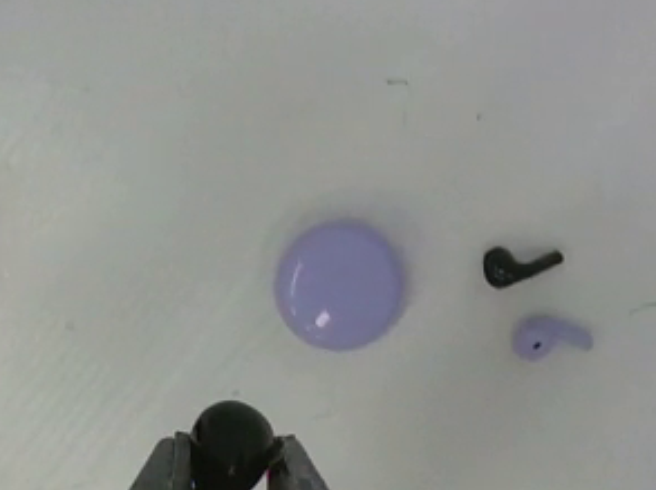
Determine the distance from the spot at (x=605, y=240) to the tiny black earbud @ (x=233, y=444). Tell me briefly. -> ~10.5 inches
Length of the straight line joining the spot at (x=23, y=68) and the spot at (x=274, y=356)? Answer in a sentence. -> My estimate is 5.8 inches.
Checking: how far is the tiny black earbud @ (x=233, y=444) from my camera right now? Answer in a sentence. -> I'd estimate 5.2 inches.
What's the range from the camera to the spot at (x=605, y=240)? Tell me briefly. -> Looks like 14.4 inches.
